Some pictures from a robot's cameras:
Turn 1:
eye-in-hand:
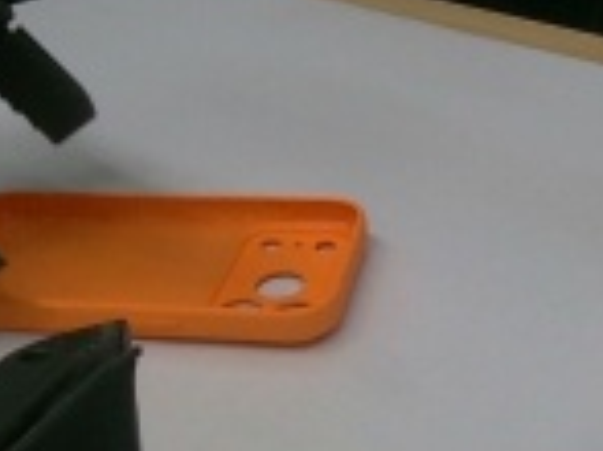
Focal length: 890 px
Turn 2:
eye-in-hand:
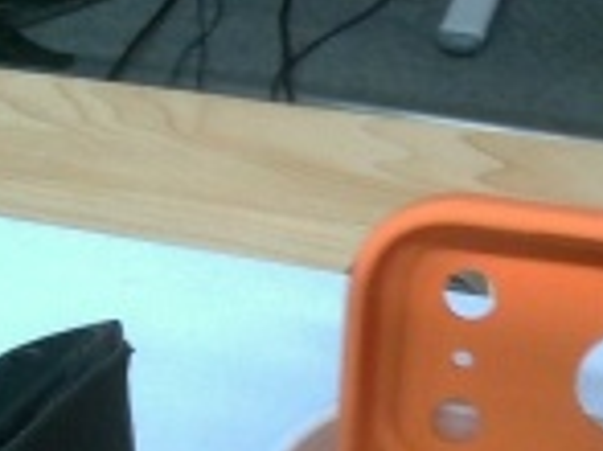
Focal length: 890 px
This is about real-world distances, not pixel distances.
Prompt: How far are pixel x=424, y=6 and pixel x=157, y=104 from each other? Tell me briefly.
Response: Around 1152 millimeters, point to point.

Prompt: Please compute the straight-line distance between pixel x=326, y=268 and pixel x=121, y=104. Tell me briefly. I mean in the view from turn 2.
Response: Around 130 millimeters.

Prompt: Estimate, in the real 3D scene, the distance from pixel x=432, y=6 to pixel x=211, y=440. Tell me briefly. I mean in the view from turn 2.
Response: Estimated: 1307 millimeters.

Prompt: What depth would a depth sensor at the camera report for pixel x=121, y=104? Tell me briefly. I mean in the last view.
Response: That's 390 millimeters.

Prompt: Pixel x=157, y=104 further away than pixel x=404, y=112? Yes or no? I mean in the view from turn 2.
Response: No.

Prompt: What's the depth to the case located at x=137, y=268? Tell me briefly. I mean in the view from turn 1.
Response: About 326 millimeters.

